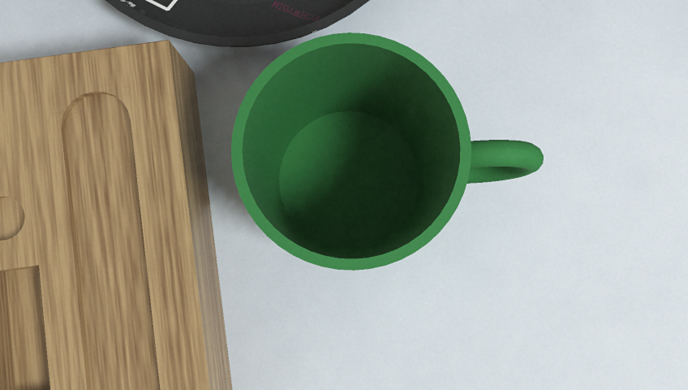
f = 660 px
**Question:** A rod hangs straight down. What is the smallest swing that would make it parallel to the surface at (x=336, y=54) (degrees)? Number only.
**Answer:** 1

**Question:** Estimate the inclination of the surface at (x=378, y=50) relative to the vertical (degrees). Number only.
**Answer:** 2

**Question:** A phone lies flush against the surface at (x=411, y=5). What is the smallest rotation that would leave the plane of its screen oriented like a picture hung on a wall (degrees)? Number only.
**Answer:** 90

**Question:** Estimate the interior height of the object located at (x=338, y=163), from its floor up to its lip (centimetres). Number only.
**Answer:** 8.2

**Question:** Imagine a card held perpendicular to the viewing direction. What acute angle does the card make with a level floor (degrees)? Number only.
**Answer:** 6

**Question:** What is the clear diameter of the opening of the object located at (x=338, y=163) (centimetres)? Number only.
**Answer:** 7.5

